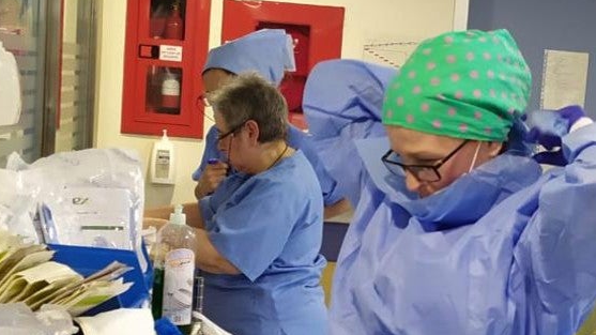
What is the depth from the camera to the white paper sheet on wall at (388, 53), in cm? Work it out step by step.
Edge pixels: (362, 44), (419, 44)
True size across the view ≈ 26.4 cm
Size in the image = 419 − 362 = 57 px
Focal length ≈ 950 px
Distance = focal length × true size / size in the image = 950 × 26.4 / 57 = 440.0 cm
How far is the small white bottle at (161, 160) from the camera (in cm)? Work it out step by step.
Edge pixels: (164, 129), (163, 185)
True size across the view ≈ 25.2 cm
Size in the image = √((164 − 163)² + (185 − 129)²) = 56 px
Distance = focal length × true size / size in the image = 950 × 25.2 / 56 = 427.5 cm
